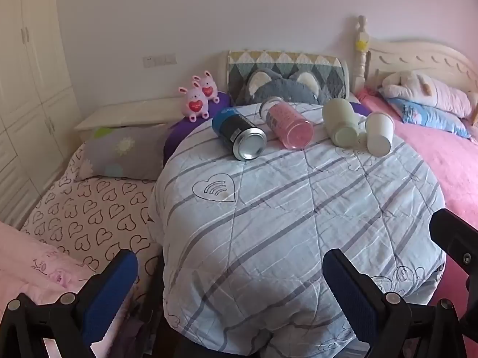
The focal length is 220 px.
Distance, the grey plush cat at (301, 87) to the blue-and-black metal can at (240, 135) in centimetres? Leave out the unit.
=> 84.5
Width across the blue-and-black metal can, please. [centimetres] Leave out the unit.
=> 6.1
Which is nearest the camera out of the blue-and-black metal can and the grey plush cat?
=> blue-and-black metal can
